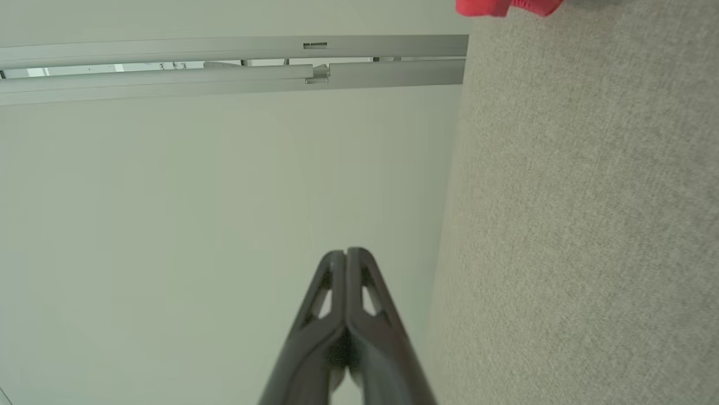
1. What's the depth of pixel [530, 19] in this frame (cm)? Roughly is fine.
26 centimetres.
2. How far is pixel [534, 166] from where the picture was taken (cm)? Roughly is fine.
25 centimetres.
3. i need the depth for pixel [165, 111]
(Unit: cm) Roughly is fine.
66 centimetres.
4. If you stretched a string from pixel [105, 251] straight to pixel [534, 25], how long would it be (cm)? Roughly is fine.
76 centimetres.
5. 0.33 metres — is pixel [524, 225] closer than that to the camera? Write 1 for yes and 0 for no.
1
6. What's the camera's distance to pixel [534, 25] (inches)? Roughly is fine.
10 inches.
